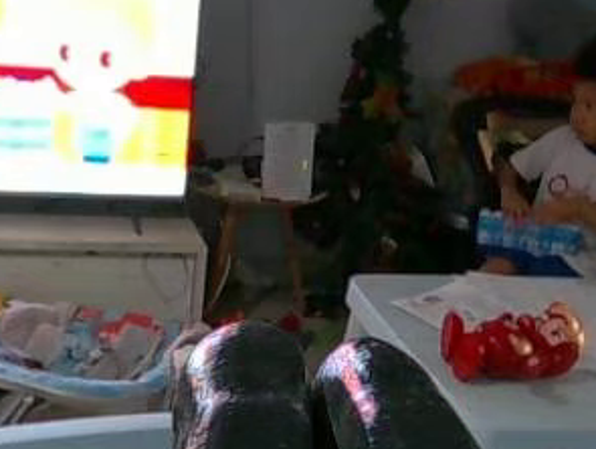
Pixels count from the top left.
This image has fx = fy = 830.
Q: Looking at this photo, what's the depth of point (536, 336)? Answer in cm. Round it. Don't use digits.
A: One hundred seven centimetres.
Q: is point (217, 447) further away than 3.2 centimetres from cam
A: Yes.
Q: How far from the camera would you say point (566, 419) is? Answer in cm. Round it. Don't use digits.
A: One hundred centimetres.
Q: Next, the distance between point (459, 379) and point (344, 433). Answer in cm. Round it. Don't use digits.
A: One hundred three centimetres.
Q: Is the camera more than 50 centimetres away from point (459, 379)?
A: Yes.
Q: How far off is point (283, 363) from whoever took this picture? Answer in cm. Round it. Don't use digits.
A: Nine centimetres.
Q: is point (415, 300) closer than 300 centimetres to the camera
A: Yes.
